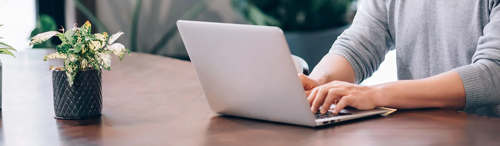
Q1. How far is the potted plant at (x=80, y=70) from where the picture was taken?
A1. 1.66m.

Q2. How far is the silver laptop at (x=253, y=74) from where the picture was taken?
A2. 1.59m.

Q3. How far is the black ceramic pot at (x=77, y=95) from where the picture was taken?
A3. 1.67m.

